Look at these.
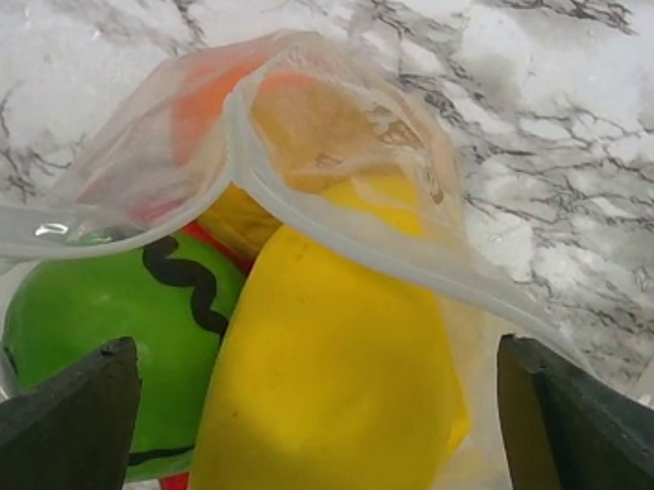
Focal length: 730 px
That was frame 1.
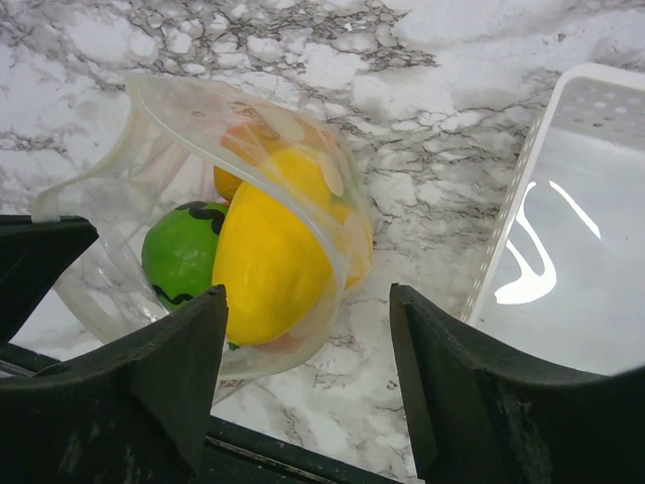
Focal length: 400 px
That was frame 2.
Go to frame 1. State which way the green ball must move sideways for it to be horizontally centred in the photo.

right

